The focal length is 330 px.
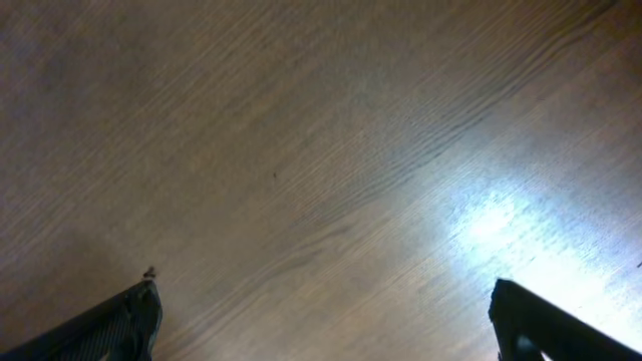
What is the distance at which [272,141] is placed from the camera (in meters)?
0.285

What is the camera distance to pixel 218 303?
12.45 inches

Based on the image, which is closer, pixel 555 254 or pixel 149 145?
pixel 149 145

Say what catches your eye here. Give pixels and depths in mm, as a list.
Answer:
- desk [301, 150]: 288 mm

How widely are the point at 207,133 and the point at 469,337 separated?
336 mm

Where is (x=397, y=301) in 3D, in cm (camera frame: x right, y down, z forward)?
(8.0, 12.3, 32.8)

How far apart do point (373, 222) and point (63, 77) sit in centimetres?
29.1

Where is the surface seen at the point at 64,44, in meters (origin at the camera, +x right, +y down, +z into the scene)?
(-0.203, -0.108, 0.258)

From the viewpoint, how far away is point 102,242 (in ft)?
0.969

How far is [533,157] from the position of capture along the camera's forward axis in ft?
0.992

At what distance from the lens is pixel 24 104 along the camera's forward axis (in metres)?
0.266

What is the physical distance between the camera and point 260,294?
0.317m

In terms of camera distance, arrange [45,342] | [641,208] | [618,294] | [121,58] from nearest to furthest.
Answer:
[45,342]
[121,58]
[641,208]
[618,294]

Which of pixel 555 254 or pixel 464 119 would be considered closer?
pixel 464 119

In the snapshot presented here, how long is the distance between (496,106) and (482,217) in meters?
0.104

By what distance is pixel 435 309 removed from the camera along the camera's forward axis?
0.332 m

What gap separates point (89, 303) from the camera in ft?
1.010

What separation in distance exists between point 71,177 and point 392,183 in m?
0.284
